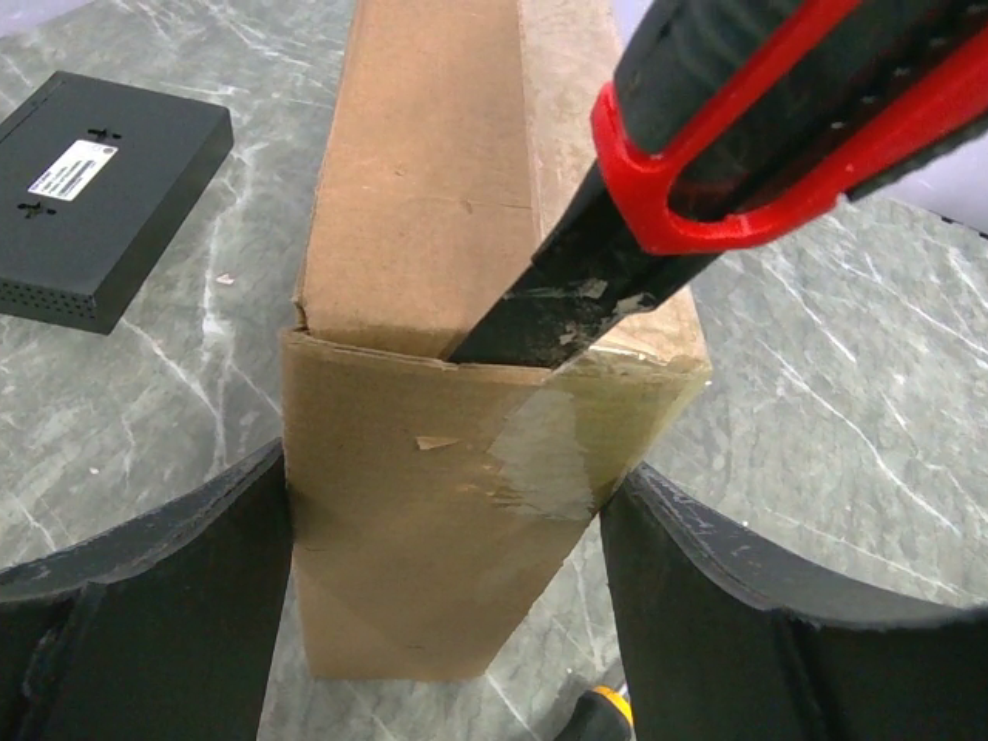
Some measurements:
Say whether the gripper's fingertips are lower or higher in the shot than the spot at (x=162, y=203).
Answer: The gripper's fingertips are lower in the shot.
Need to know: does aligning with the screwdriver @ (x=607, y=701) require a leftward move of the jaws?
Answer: No.
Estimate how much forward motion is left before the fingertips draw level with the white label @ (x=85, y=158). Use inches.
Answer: Still 8.5in.
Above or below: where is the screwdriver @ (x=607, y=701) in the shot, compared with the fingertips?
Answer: The screwdriver @ (x=607, y=701) appears below the fingertips in the shot.
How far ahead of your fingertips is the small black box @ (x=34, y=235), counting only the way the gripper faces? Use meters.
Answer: Something like 0.155m.
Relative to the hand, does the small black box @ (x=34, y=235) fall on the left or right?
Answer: Easy: left.
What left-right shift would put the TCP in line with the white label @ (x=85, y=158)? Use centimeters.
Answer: Close to 19.8cm to the left.
